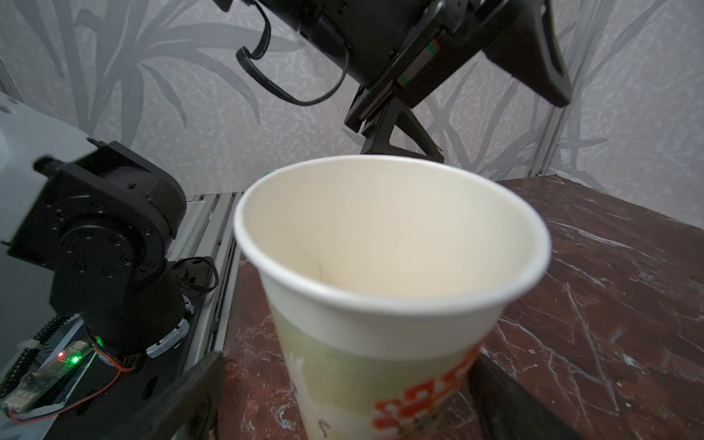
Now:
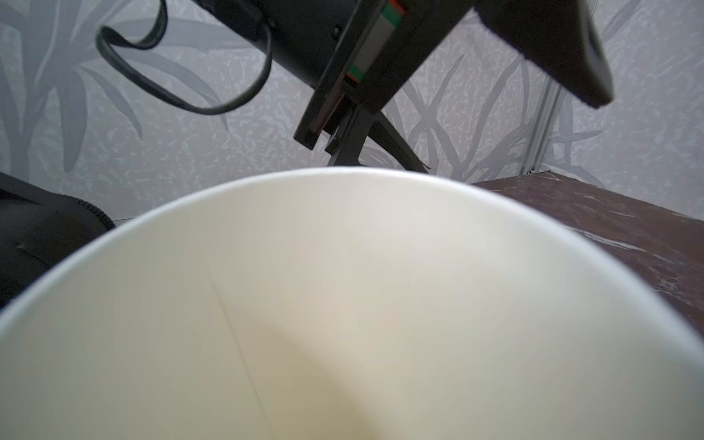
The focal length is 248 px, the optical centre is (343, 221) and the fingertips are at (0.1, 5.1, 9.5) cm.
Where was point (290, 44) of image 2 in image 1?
[356, 58]
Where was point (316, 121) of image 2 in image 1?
[364, 111]
